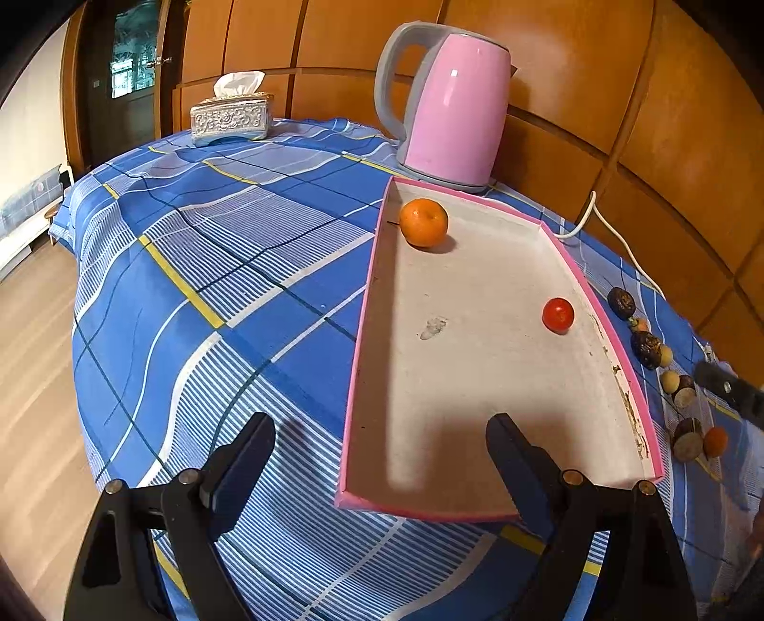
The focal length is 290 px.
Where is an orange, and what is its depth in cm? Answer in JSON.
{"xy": [424, 222], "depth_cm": 21.7}
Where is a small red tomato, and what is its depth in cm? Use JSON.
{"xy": [557, 315], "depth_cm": 18.9}
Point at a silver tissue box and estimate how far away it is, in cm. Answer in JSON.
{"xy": [232, 117], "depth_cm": 41.1}
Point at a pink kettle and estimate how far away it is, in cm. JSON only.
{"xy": [454, 105], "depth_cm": 28.1}
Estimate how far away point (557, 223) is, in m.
0.396
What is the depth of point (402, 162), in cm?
37.0
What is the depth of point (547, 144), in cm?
38.4
